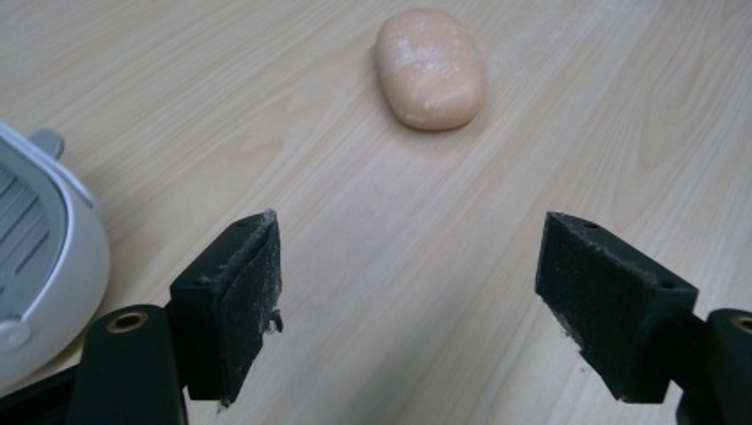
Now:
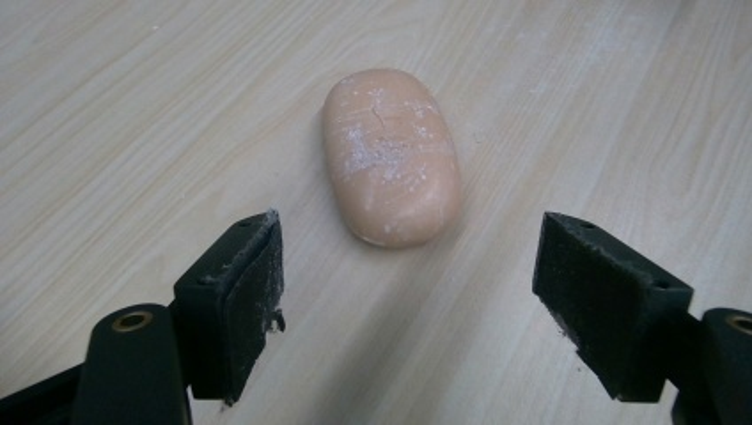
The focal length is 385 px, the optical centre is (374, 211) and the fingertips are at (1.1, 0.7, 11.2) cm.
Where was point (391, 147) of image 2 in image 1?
[432, 50]
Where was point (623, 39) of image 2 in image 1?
[627, 4]
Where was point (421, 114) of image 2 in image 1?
[456, 32]
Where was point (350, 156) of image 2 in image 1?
[399, 57]
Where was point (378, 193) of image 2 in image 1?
[421, 78]
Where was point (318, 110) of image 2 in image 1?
[372, 45]
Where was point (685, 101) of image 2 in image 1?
[681, 45]
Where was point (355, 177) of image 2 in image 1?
[403, 70]
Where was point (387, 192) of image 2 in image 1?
[428, 77]
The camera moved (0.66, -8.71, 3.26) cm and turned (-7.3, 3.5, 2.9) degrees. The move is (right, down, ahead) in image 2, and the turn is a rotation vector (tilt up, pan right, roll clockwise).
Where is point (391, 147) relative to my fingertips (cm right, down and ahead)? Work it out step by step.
Same point in image 1: (432, 50)
Lens distortion: small
With the camera's turn undone = (432, 50) rotated by (7.3, -3.5, -2.9) degrees = (401, -12)
Shift in y = -12 - 147 = -159 px
Pixels from centre = -12 - 211 = -223 px
Depth = (focal length · move down - pixels from centre · move ahead) / shift = (385 · (-8.71) - (-223) · 3.26) / (-159) = (-3353.35 - (-726.98)) / (-159) = -2626.37 / (-159) = 16.5 cm
Right of the camera = (x - centre x) · depth / focal length = (391 - 374) · 16.5 / 385 = 0.7 cm
Down from the camera = (y - centre y) · depth / focal length = (147 - 211) · 16.5 / 385 = -2.7 cm
Offset = (right, down, depth) - fingertips = (0.7, -2.7, 16.5) - (1.1, 0.7, 11.2) = (-0.4, -3.4, 5.3) cm
Between the fingers? no
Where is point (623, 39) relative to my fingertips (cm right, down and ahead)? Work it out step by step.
Same point in image 1: (627, 4)
Lens distortion: small
With the camera's turn undone = (627, 4) rotated by (7.3, -3.5, -2.9) degrees = (601, -68)
Shift in y = -68 - 39 = -107 px
Pixels from centre = -68 - 211 = -279 px
Depth = (focal length · move down - pixels from centre · move ahead) / shift = (385 · (-8.71) - (-279) · 3.26) / (-107) = (-3353.35 - (-909.54)) / (-107) = -2443.81 / (-107) = 22.8 cm
Right of the camera ≈ 14.9 cm
Down from the camera ≈ -10.3 cm
Offset = (right, down, depth) - fingertips = (14.9, -10.3, 22.8) - (1.1, 0.7, 11.2) = (13.8, -11.0, 11.6) cm
Between the fingers? no
